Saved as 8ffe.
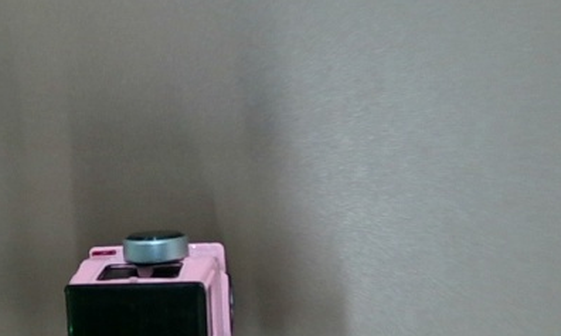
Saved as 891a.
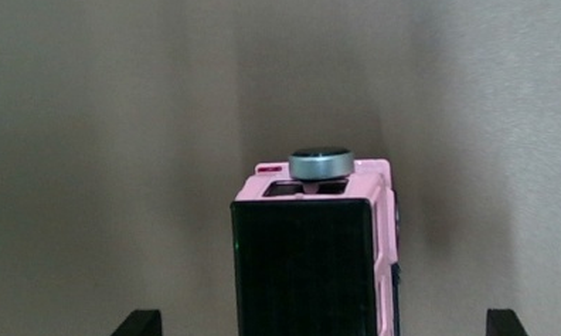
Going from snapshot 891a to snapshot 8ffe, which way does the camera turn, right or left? Right.
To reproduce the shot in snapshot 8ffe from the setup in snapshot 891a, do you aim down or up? Up.
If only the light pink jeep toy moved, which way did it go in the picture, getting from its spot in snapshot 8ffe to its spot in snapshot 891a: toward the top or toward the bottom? Toward the top.
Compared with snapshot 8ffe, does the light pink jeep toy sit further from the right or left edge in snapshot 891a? Left.
